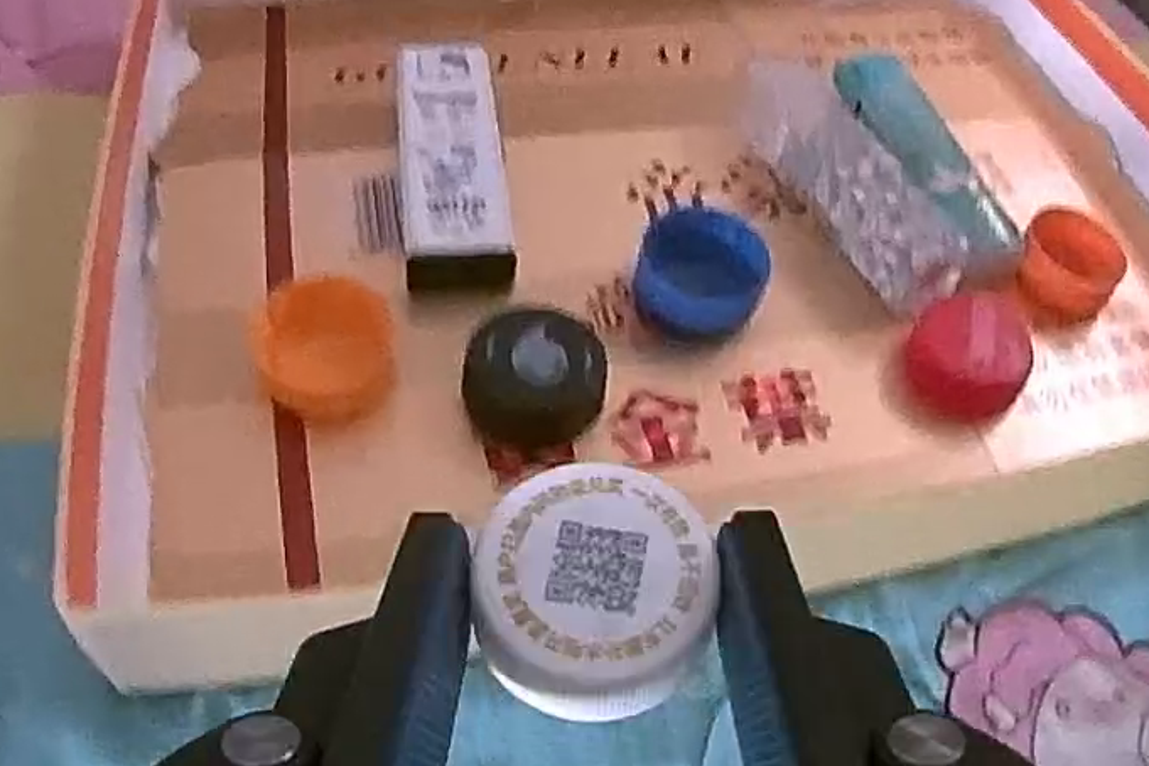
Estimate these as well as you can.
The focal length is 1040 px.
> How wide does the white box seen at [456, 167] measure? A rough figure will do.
approx. 3 centimetres
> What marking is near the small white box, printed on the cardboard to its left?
A barcode
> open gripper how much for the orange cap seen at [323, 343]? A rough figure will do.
approx. 3 centimetres
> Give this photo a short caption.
Gripper holding a white cap
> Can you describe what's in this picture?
A gripper holds a white bottle cap with a QR code in front of a shallow cardboard box containing several coloured caps, a small white box and a couple of other small items.
